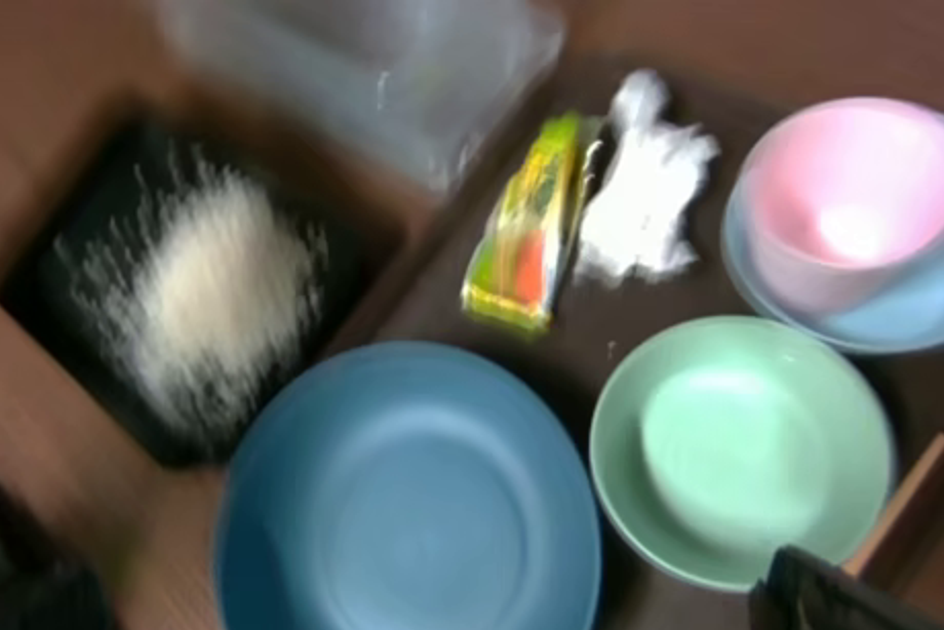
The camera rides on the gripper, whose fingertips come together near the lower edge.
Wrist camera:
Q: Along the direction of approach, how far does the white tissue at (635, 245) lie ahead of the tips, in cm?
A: Roughly 27.8 cm.
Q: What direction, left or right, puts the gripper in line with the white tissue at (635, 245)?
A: Right.
